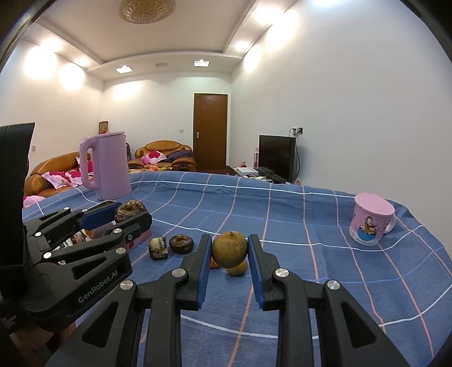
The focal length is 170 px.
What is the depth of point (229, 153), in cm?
452.0
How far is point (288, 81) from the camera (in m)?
1.58
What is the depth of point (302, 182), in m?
1.59
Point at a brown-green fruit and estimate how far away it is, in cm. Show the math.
Pixel: (229, 247)
Edges: (229, 231), (229, 268)
Size in pixels = 268 - 231 = 37 px
Physical size ~ 2.5 cm
Distance = focal length * physical size / size in pixels = 170 * 2.5 / 37 = 11.5 cm
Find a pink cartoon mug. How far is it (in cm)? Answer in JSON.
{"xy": [374, 218], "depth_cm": 24.2}
